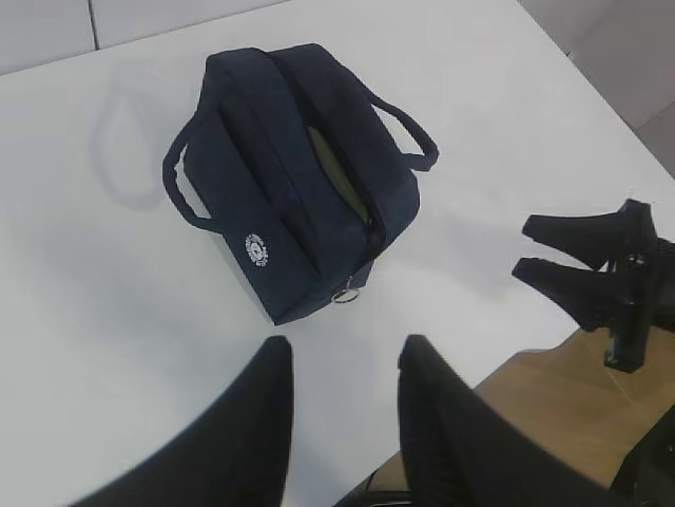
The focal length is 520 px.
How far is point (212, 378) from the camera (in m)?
0.518
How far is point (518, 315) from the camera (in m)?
0.659
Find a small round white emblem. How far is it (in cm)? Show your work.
Position in the image: (257, 249)
Endpoints: (249, 235), (264, 265)
Apparent span = √((264 − 249)² + (265 − 235)²) = 34 px
Physical span ≈ 3.3 cm
Depth = focal length × physical span ÷ apparent span = 520 × 3.3 ÷ 34 = 50.5 cm
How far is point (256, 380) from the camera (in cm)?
9.4
